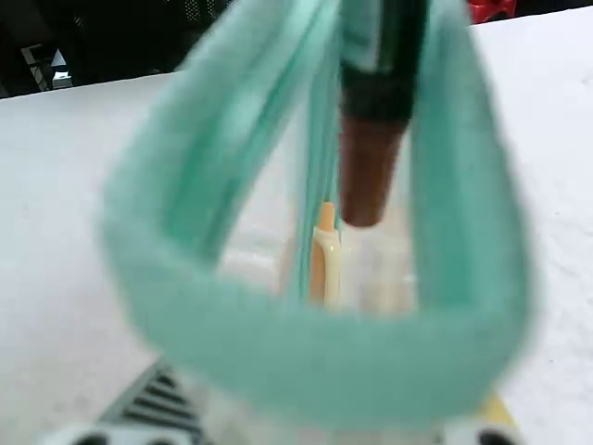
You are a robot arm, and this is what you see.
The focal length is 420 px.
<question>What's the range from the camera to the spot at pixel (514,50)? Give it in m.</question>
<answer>About 0.508 meters from the camera.</answer>
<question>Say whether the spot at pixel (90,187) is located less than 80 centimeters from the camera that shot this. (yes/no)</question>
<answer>yes</answer>
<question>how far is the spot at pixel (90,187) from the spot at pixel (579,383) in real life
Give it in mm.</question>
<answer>Around 367 millimeters, point to point.</answer>
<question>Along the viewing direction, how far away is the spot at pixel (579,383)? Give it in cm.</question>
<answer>About 23.4 centimeters.</answer>
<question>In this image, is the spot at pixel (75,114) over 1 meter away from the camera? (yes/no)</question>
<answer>no</answer>
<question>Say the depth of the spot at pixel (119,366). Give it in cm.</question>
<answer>Looks like 24.2 centimeters.</answer>
